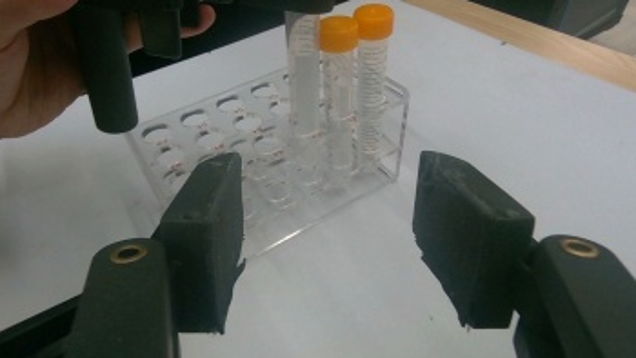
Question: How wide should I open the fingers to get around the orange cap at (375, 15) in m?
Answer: About 0.018 meters.

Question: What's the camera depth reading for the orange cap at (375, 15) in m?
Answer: About 0.199 meters.

